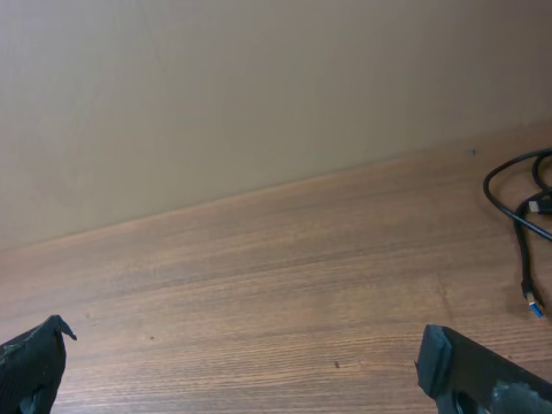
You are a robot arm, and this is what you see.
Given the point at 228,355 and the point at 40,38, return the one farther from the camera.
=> the point at 40,38
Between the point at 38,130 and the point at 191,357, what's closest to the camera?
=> the point at 191,357
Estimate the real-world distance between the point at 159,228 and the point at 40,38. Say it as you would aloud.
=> three hundred fifty-three millimetres
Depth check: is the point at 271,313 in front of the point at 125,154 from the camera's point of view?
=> yes
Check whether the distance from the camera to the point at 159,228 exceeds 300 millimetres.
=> yes
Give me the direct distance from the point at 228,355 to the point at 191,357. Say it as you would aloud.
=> thirty-nine millimetres
